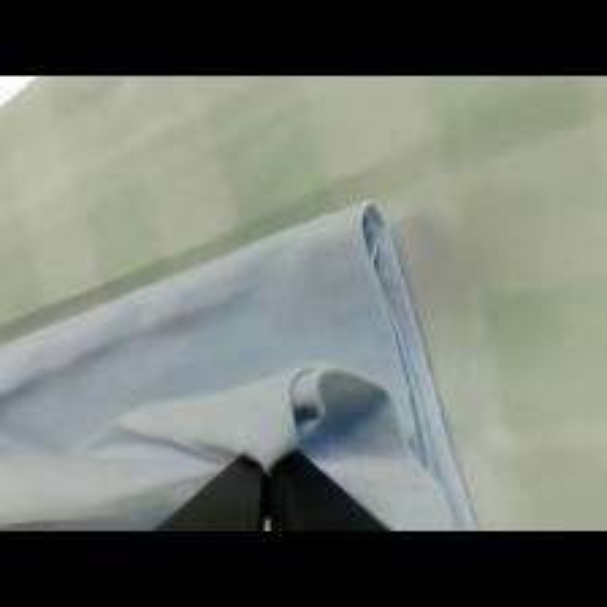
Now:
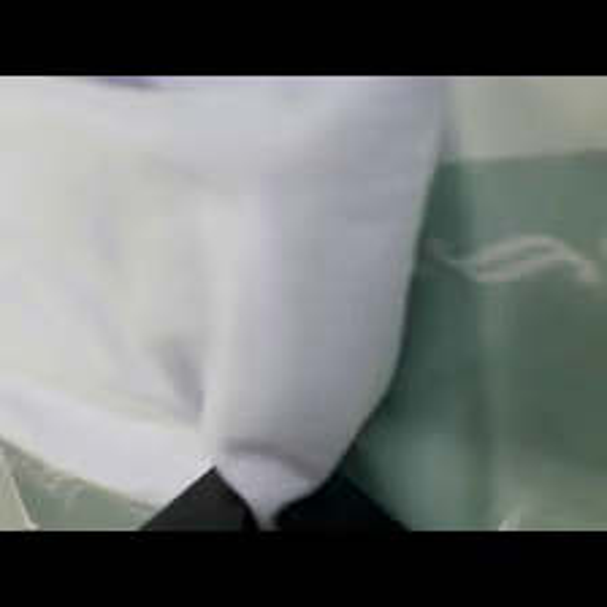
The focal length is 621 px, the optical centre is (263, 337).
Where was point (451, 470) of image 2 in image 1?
out of view
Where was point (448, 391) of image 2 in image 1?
out of view
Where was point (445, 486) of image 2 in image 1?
out of view
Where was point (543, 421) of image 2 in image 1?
out of view
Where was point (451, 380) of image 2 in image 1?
out of view
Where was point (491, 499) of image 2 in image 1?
out of view
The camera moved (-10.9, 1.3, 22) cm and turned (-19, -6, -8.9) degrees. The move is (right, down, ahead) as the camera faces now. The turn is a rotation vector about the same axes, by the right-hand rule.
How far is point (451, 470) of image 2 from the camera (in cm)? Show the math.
Match in image 1: out of view, so can't triangulate
Estimated depth ≈ 15.6 cm
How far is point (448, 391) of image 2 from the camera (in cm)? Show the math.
Match in image 1: out of view, so can't triangulate
Estimated depth ≈ 14.9 cm
